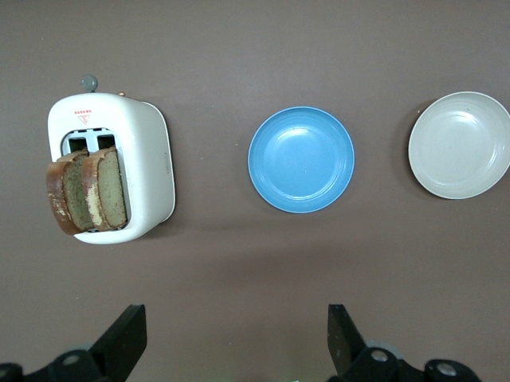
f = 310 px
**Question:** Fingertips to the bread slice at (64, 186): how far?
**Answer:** ~328 mm

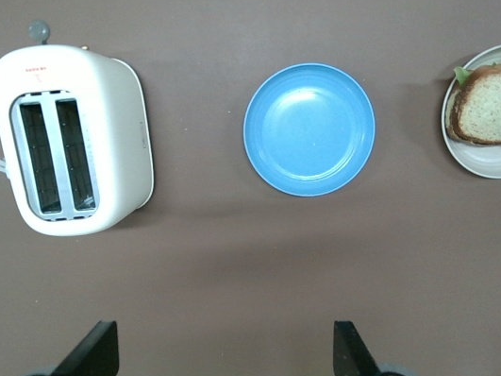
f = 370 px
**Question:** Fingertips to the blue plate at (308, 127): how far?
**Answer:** ~446 mm

